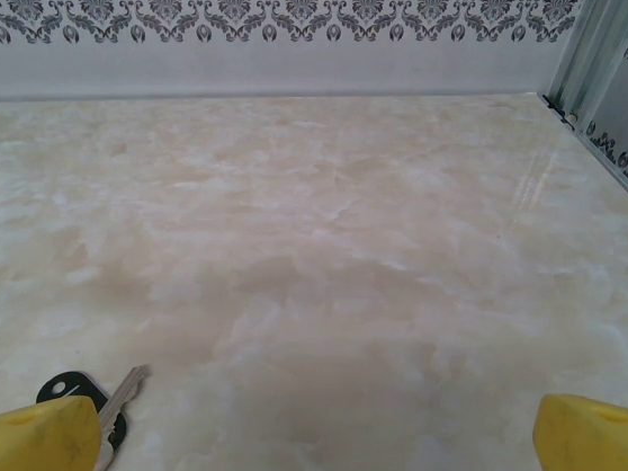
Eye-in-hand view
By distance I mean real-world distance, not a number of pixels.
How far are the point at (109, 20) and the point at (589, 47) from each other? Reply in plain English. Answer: The real-world distance between the point at (109, 20) and the point at (589, 47) is approximately 44.4 centimetres.
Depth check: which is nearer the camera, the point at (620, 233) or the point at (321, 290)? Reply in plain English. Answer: For the point at (620, 233) versus the point at (321, 290), closer to the camera is the point at (321, 290).
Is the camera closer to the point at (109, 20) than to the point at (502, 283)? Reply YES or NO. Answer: NO.
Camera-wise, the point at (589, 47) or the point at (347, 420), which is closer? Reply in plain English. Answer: Measured from the camera, the closer of the point at (589, 47) and the point at (347, 420) is the point at (347, 420).
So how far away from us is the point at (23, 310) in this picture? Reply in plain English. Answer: From where the picture was taken, the point at (23, 310) is about 22.6 centimetres away.
